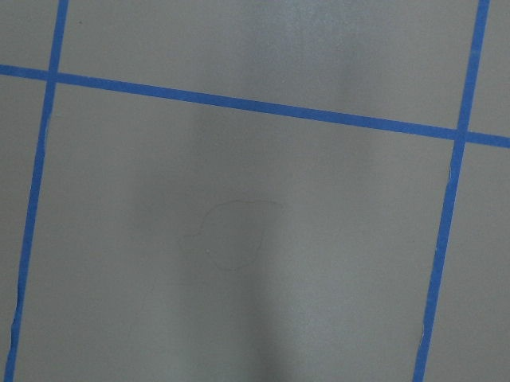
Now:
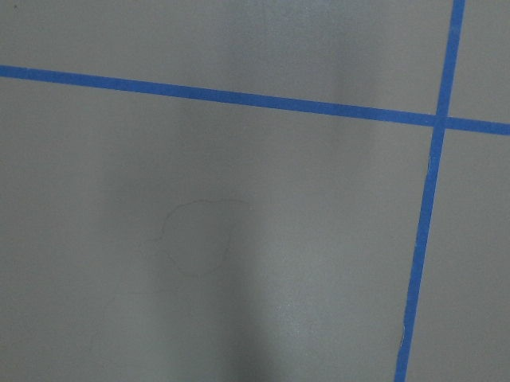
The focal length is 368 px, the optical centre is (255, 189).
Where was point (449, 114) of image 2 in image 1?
[469, 129]
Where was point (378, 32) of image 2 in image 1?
[405, 53]
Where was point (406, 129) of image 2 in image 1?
[429, 141]
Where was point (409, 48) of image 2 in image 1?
[433, 68]
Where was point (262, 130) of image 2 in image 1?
[295, 138]
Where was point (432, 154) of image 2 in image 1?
[452, 165]
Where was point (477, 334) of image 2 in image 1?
[493, 337]
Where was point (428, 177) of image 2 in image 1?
[448, 186]
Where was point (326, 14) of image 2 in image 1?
[357, 36]
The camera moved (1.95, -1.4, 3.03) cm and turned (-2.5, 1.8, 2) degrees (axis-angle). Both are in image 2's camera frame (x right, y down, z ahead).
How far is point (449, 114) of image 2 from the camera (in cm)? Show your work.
In image 1: (469, 129)
Lens distortion: small
Corrected for the turn = (469, 129) rotated by (2.5, -1.8, -2) degrees = (453, 106)
Disparity in y = 106 − 114 = -8 px, too small to triangulate
Depth ≈ 31.7 cm
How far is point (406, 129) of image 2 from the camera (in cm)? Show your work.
In image 1: (429, 141)
Lens distortion: small
Corrected for the turn = (429, 141) rotated by (2.5, -1.8, -2) degrees = (414, 120)
Disparity in y = 120 − 129 = -9 px, too small to triangulate
Depth ≈ 31.9 cm
